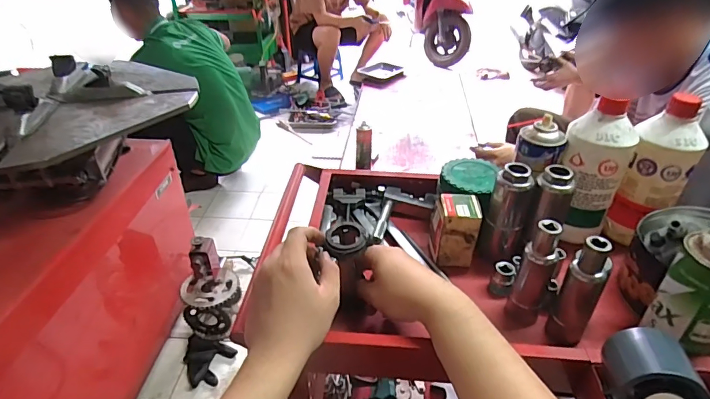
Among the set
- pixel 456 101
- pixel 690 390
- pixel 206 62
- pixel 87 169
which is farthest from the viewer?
pixel 456 101

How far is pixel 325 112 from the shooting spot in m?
2.805

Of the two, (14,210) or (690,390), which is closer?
(690,390)

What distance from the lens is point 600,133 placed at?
57.3 cm

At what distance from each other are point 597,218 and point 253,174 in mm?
1907

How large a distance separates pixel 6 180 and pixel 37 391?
56.8 centimetres

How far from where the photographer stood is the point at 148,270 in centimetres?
134.8

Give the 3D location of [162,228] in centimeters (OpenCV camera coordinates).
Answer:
(-61.2, 9.1, 137.1)

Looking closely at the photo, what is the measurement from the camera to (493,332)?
406 mm

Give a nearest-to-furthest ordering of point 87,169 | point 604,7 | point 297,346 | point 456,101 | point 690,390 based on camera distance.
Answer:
point 690,390 → point 297,346 → point 87,169 → point 604,7 → point 456,101

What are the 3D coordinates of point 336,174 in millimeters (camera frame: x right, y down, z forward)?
(-31, -43, 748)

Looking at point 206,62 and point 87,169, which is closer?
point 87,169

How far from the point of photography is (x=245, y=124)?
2.020 metres

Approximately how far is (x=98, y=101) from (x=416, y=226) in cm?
87.8

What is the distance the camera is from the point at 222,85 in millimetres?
1886

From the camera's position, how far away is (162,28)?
1.797 metres

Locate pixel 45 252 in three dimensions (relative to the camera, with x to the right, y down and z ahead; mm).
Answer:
(-647, 111, 902)

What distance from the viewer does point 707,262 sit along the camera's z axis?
0.401 metres

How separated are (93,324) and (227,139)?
2.954 ft

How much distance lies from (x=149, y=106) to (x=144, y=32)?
107.6 cm

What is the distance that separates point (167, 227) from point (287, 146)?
49.64 inches

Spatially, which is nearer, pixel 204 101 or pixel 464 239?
pixel 464 239

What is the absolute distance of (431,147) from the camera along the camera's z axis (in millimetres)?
2029
